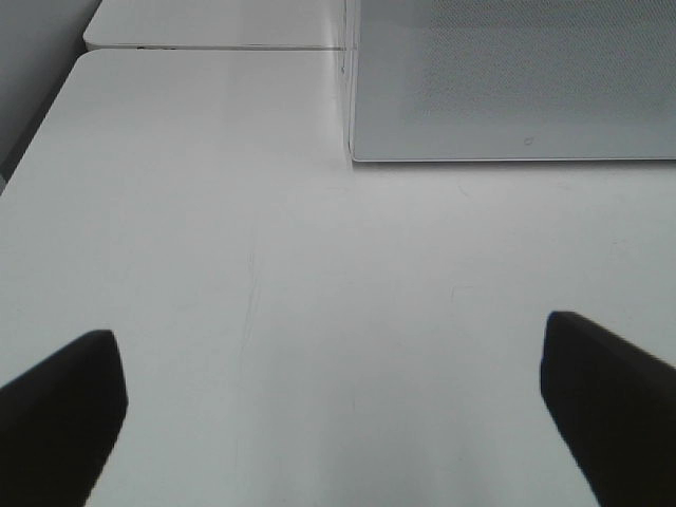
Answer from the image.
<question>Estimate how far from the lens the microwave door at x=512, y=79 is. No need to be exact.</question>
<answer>About 0.45 m.</answer>
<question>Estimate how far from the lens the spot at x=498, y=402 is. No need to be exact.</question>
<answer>About 0.37 m.</answer>
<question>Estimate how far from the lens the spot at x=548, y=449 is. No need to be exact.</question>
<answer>About 0.35 m.</answer>
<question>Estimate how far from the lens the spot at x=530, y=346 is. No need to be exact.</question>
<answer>About 0.40 m.</answer>
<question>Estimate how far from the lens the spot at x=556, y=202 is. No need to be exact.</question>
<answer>About 0.50 m.</answer>
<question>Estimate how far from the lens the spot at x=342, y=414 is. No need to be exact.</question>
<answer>About 0.36 m.</answer>
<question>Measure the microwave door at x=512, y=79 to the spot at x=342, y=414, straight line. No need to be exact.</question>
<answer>Around 0.31 m, point to point.</answer>
